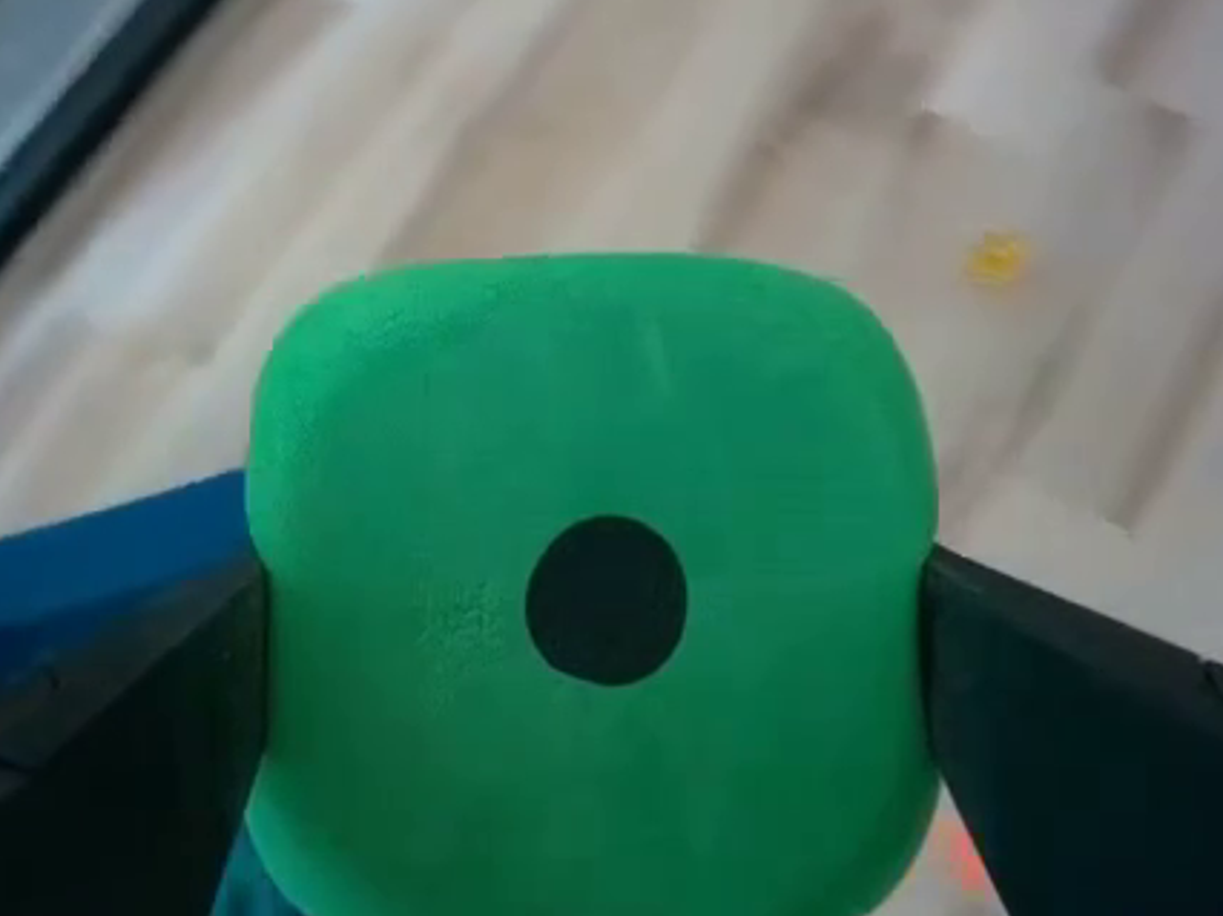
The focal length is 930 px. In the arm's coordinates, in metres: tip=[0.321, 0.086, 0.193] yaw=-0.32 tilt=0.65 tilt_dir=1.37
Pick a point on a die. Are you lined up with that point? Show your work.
Die: at (592, 581)
Where the gripper would land if it went straight down: (596, 577)
Error right in the image ~ -0.001 m
Error up in the image ~ -0.001 m
Image right, in the arm's axes = (cos(yaw), sin(yaw)) = (cos(-0.32), sin(-0.32)) = (0.949, -0.315)
Image up, in the arm's axes = (-sin(yaw), cos(yaw)) = (0.315, 0.949)
Move = error right * image right + error up * image up = -0.001 * (0.949, -0.315) + (-0.001) * (0.315, 0.949) = (-0.001, -0.001) m
Goal = tip + move = (0.321, 0.086) + (-0.001, -0.001) = (0.320, 0.085) m
Distance to move = sqrt((-0.001)**2 + (-0.001)**2) = 0.001 m
Lined up (within 0.02 m)? 0.001 < 0.02, so yes
